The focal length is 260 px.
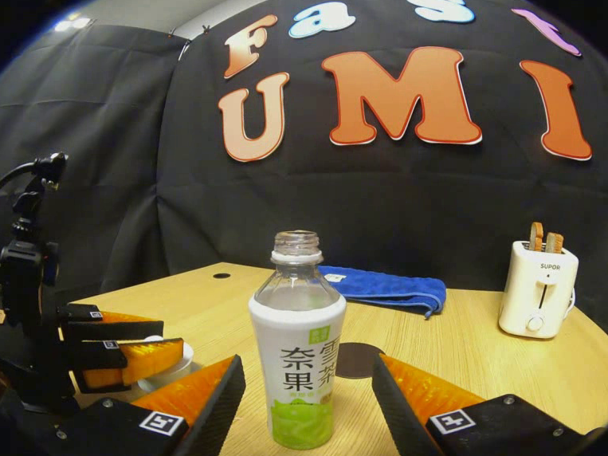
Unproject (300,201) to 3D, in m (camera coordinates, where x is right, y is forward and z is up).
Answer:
(-0.008, 0.666, 0.079)

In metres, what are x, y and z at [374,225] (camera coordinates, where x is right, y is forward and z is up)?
(0.162, 0.573, 0.009)

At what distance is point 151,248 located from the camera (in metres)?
0.919

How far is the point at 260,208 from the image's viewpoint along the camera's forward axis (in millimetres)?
732

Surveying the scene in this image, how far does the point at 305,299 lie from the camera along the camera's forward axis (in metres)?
0.131

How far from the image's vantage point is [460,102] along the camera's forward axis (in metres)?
0.410

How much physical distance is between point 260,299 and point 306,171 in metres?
0.550

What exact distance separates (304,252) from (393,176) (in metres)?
0.463

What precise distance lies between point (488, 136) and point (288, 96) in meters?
0.525

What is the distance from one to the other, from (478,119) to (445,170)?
157 millimetres

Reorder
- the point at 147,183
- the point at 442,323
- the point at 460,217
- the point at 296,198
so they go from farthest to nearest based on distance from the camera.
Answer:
the point at 147,183, the point at 296,198, the point at 460,217, the point at 442,323

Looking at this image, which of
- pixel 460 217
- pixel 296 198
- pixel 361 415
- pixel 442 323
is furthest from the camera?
pixel 296 198

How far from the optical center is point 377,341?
34.5 centimetres

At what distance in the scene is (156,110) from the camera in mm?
926

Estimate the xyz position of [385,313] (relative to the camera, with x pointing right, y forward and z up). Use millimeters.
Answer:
(151, 434, -178)

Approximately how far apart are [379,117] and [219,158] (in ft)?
1.743

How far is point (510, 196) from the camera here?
0.393 metres

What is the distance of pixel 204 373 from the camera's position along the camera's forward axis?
0.111 metres

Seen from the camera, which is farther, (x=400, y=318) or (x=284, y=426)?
(x=400, y=318)

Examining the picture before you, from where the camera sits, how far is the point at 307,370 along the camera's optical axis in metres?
0.129

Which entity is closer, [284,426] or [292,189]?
[284,426]

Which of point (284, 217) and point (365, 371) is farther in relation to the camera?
point (284, 217)

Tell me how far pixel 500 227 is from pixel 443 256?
0.497ft
